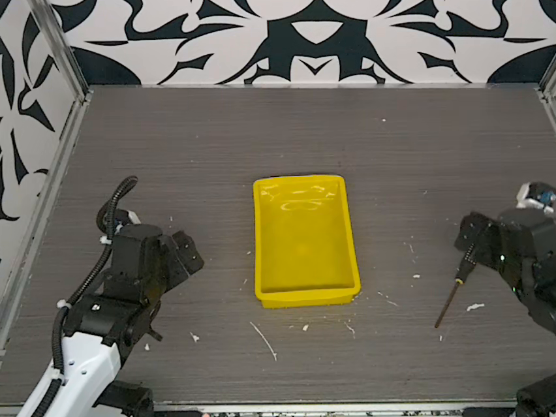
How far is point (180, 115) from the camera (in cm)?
124.5
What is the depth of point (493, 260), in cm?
72.1
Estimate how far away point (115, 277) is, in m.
0.632
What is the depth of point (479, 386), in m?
0.810
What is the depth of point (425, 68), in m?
1.243
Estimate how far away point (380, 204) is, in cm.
103.0
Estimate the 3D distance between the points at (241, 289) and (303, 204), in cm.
21.8
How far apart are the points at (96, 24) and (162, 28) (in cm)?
15.0
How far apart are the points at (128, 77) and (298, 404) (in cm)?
85.4
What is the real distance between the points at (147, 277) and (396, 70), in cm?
83.4
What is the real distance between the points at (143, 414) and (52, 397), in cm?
21.1
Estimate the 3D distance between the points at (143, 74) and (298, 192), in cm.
52.9
